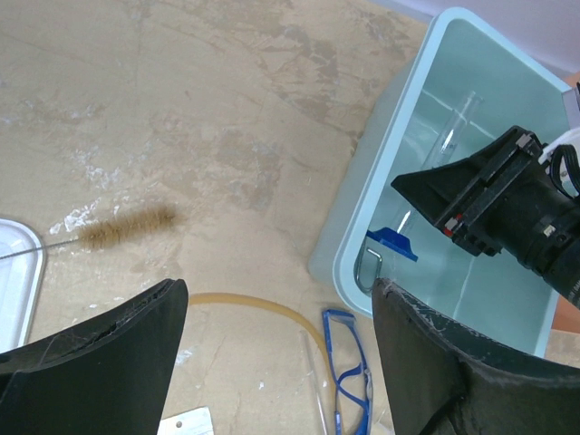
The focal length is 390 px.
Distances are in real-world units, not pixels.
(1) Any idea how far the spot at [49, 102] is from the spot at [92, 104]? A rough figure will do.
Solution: 37 millimeters
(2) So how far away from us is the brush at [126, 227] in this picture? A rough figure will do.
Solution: 380 millimeters
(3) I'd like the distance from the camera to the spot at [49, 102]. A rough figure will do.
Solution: 372 millimeters
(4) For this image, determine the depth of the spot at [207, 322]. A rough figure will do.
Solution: 394 millimeters
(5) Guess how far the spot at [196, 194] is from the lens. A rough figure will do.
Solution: 404 millimeters
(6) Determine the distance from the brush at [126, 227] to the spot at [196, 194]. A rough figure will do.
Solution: 74 millimeters
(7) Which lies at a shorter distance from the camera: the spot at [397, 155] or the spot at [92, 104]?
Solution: the spot at [92, 104]
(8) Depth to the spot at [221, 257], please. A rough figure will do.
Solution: 405 millimeters
